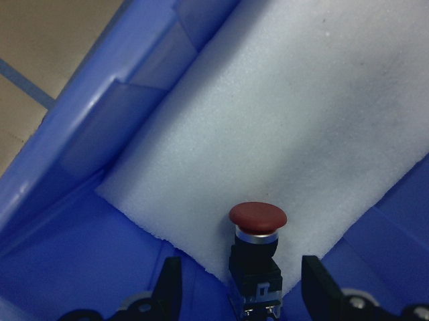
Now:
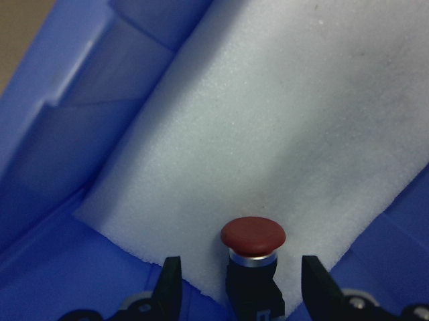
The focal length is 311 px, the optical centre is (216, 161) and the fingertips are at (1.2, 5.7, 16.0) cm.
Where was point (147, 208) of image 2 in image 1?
[162, 189]
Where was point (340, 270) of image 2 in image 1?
[334, 257]
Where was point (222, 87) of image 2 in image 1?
[238, 85]
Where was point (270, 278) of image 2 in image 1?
[270, 257]
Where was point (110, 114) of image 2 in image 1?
[144, 99]
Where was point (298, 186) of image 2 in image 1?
[299, 178]
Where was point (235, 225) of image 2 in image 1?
[242, 207]
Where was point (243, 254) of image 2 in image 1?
[248, 232]
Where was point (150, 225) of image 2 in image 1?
[164, 204]
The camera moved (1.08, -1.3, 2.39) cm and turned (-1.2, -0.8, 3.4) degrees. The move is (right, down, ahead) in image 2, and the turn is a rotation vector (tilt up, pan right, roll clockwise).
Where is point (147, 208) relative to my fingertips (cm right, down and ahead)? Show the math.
Match in image 1: (162, 189)
Lens distortion: small
Without the rotation = (162, 189) rotated by (1.2, 0.8, -3.4) degrees = (168, 185)
Disparity in y = 185 - 208 = -23 px
Pixels from centre = 185 - 161 = 24 px
Depth = (focal length * move down - pixels from centre * move ahead) / disparity = (311 * (-1.3) - 24 * 2.39) / (-23) = (-404.3 - 57.36) / (-23) = -461.66 / (-23) = 20.1 cm
Right of the camera = (x - centre x) * depth / focal length = (147 - 216) * 20.1 / 311 = -4.5 cm
Down from the camera = (y - centre y) * depth / focal length = (208 - 161) * 20.1 / 311 = 3.0 cm
Offset = (right, down, depth) - fingertips = (-4.5, 3.0, 20.1) - (1.2, 5.7, 16.0) = (-5.7, -2.7, 4.1) cm
Would the fingertips close on that exact spot? no
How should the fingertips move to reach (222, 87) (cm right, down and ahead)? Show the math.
Match in image 1: (238, 85)
Lens distortion: small
Without the rotation = (238, 85) rotated by (1.2, 0.8, -3.4) degrees = (238, 77)
Disparity in x = 238 - 222 = 16 px
Pixels from centre = 238 - 216 = 22 px
Depth = (focal length * move right - pixels from centre * move ahead) / disparity = (311 * 1.08 - 22 * 2.39) / 16 = (335.88 - 52.58) / 16 = 283.3 / 16 = 17.7 cm
Right of the camera = (x - centre x) * depth / focal length = (222 - 216) * 17.7 / 311 = 0.3 cm
Down from the camera = (y - centre y) * depth / focal length = (87 - 161) * 17.7 / 311 = -4.2 cm
Offset = (right, down, depth) - fingertips = (0.3, -4.2, 17.7) - (1.2, 5.7, 16.0) = (-0.9, -9.9, 1.7) cm
Would the fingertips close on that exact spot? no
